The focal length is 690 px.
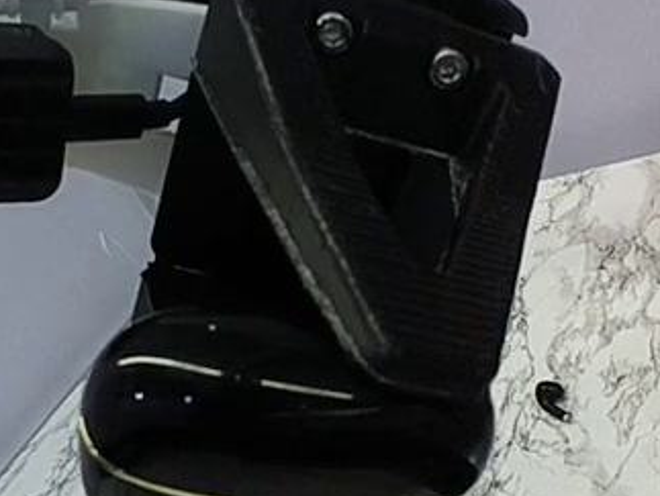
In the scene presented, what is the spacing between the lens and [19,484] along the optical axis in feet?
1.989

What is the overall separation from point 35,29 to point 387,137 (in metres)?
0.076

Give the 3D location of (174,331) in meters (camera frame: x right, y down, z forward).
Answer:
(-0.018, 0.010, 0.078)

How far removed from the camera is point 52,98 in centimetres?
12.8

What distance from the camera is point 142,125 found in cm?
14.8

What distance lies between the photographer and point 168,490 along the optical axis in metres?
0.075

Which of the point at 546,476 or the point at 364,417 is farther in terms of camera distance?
the point at 546,476

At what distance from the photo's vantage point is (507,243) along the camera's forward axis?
9.5cm

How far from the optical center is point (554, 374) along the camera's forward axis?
0.443 m

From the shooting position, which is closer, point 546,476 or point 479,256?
point 479,256

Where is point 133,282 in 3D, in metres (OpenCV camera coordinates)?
(-0.258, 0.047, 0.886)

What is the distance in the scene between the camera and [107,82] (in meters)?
0.145

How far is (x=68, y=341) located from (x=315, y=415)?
2.554 feet

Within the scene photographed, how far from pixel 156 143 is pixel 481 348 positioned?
99 mm

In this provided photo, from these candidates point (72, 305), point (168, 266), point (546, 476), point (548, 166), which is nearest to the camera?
point (168, 266)

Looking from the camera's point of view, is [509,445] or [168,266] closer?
[168,266]

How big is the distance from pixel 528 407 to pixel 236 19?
0.382 m

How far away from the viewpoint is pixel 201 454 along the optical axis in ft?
0.242

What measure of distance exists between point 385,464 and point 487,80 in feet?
0.234

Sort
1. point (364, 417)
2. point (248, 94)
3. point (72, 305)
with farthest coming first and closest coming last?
point (72, 305) > point (248, 94) > point (364, 417)

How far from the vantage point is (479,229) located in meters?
0.094

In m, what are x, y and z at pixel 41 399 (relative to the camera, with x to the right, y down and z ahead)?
(-0.328, 0.177, 0.733)
